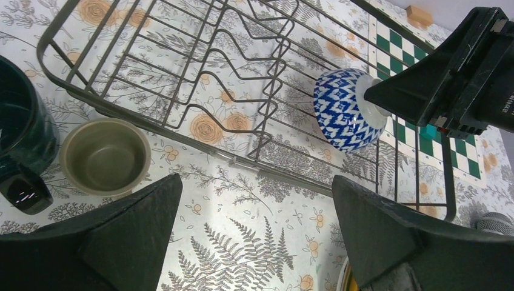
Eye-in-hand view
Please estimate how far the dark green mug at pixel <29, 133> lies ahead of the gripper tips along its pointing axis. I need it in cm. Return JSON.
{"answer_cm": 3.7}
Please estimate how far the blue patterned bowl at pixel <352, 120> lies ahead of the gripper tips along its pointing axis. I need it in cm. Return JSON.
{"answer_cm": 13.7}
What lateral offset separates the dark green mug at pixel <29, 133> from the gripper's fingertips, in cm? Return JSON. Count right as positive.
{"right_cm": -15.1}
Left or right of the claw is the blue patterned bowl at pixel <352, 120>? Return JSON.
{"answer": "right"}
